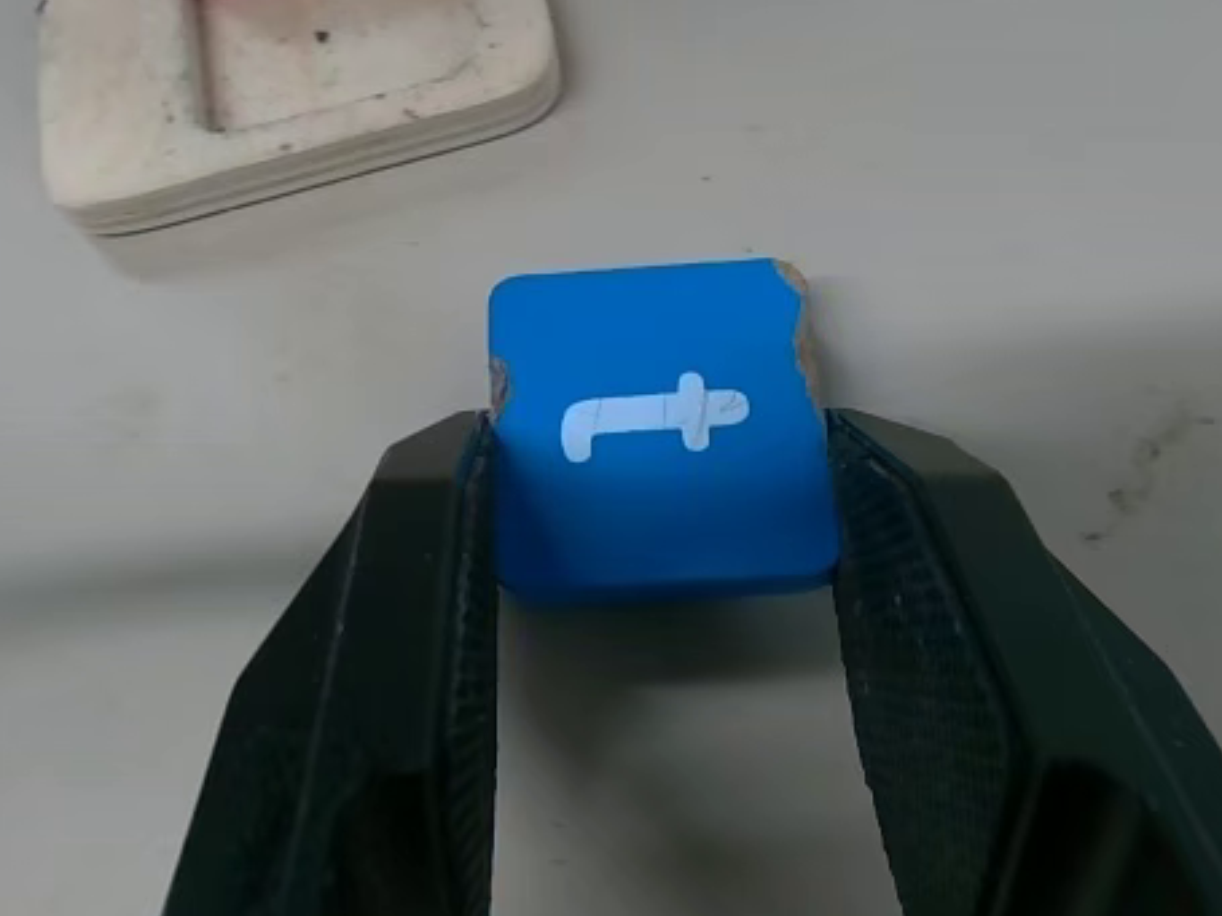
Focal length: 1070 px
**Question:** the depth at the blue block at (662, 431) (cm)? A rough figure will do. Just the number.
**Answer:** 9

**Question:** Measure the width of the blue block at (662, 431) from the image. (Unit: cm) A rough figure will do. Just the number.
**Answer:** 3

